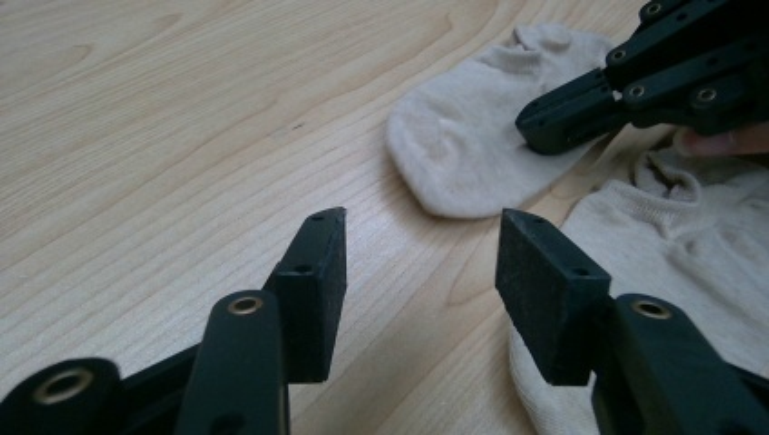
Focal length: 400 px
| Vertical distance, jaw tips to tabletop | 4.0 cm |
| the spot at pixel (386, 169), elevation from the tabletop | 0.0 cm |
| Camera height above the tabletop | 13.8 cm |
